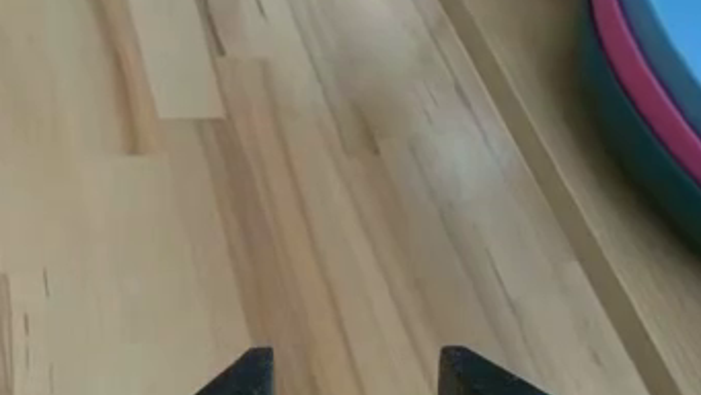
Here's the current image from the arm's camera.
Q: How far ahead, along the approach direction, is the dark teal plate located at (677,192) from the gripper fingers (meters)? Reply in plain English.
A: The fingertips would draw level with the dark teal plate located at (677,192) after a forward move of 0.115 m.
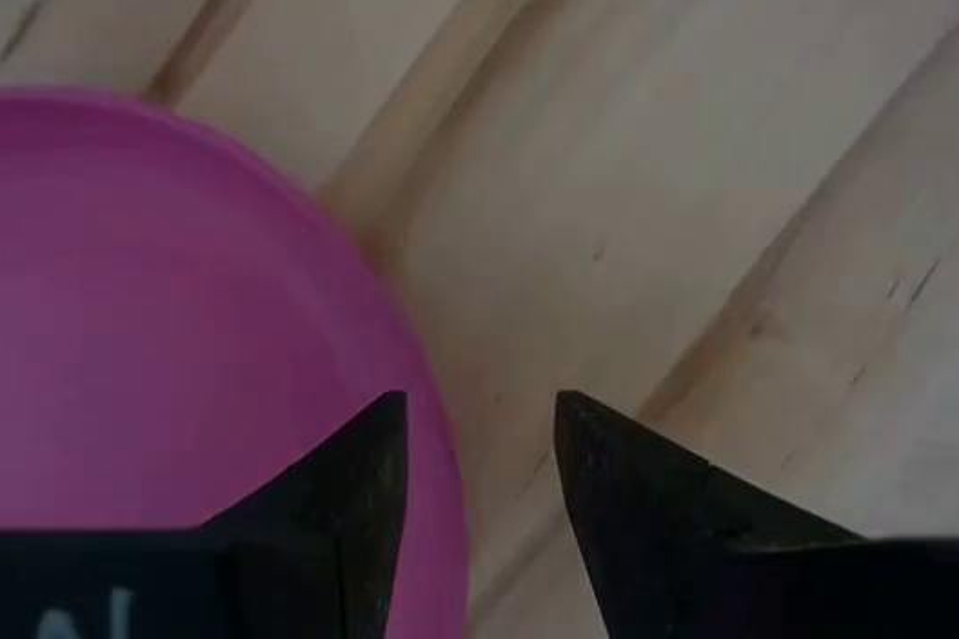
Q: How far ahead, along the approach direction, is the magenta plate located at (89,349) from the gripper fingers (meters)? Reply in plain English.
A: The fingertips would draw level with the magenta plate located at (89,349) after a forward move of 0.038 m.
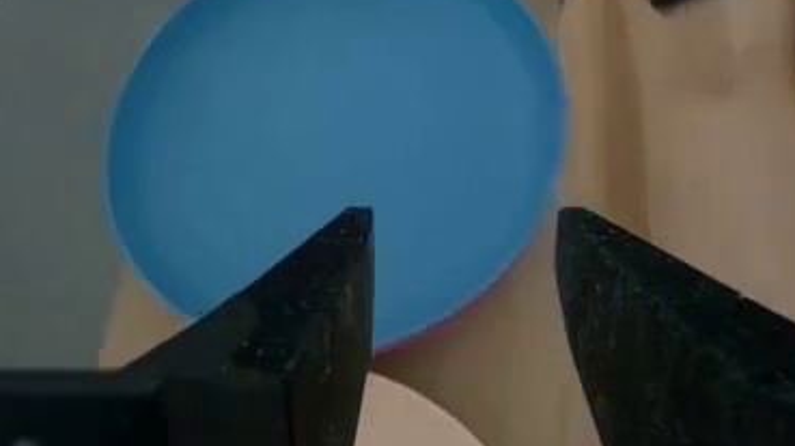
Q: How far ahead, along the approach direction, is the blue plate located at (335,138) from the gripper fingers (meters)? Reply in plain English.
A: The fingertips would draw level with the blue plate located at (335,138) after a forward move of 0.198 m.
